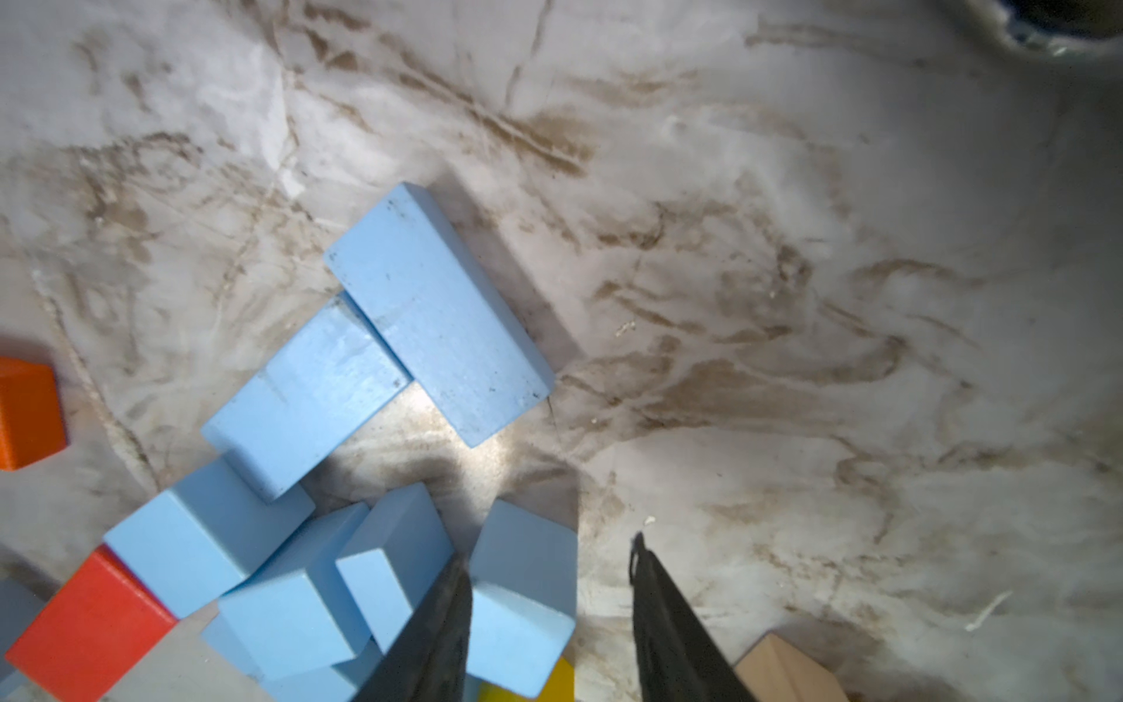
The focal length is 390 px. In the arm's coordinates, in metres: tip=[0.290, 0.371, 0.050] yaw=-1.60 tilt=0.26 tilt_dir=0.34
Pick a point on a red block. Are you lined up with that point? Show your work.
Red block: pixel (103, 622)
Going straight down, the gripper lands at: (566, 497)
Error right in the image ≈ -0.130 m
Error up in the image ≈ -0.027 m
Image right, in the arm's axes = (cos(yaw), sin(yaw)) = (cos(-1.60), sin(-1.60)) = (-0.029, -1.000)
Image up, in the arm's axes = (-sin(yaw), cos(yaw)) = (1.000, -0.029)
Move = error right × image right + error up × image up = -0.130 × (-0.029, -1.000) + (-0.027) × (1.000, -0.029) = (-0.023, 0.131) m
Target = tip + move = (0.290, 0.371) + (-0.023, 0.131) = (0.267, 0.502) m
Length of the move = √((-0.023)² + 0.131²) = 0.133 m
Lined up (within 0.02 m)? 0.133 ≥ 0.02, so no
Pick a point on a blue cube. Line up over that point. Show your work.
Blue cube: pixel (205, 532)
Going straight down, the gripper lands at: (566, 497)
Error right in the image ≈ -0.091 m
Error up in the image ≈ 0.003 m
Image right, in the arm's axes = (cos(yaw), sin(yaw)) = (cos(-1.60), sin(-1.60)) = (-0.029, -1.000)
Image up, in the arm's axes = (-sin(yaw), cos(yaw)) = (1.000, -0.029)
Move = error right × image right + error up × image up = -0.091 × (-0.029, -1.000) + 0.003 × (1.000, -0.029) = (0.006, 0.091) m
Target = tip + move = (0.290, 0.371) + (0.006, 0.091) = (0.296, 0.462) m
Length of the move = √(0.006² + 0.091²) = 0.091 m
Lined up to begin with (within 0.02 m)? 0.091 ≥ 0.02, so no
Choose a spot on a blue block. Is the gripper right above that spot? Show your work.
Blue block: pixel (403, 264)
Going straight down, the gripper lands at: (566, 497)
Error right in the image ≈ -0.039 m
Error up in the image ≈ 0.067 m
Image right, in the arm's axes = (cos(yaw), sin(yaw)) = (cos(-1.60), sin(-1.60)) = (-0.029, -1.000)
Image up, in the arm's axes = (-sin(yaw), cos(yaw)) = (1.000, -0.029)
Move = error right × image right + error up × image up = -0.039 × (-0.029, -1.000) + 0.067 × (1.000, -0.029) = (0.068, 0.037) m
Target = tip + move = (0.290, 0.371) + (0.068, 0.037) = (0.358, 0.408) m
Length of the move = √(0.068² + 0.037²) = 0.077 m
Lined up (within 0.02 m)? 0.077 ≥ 0.02, so no
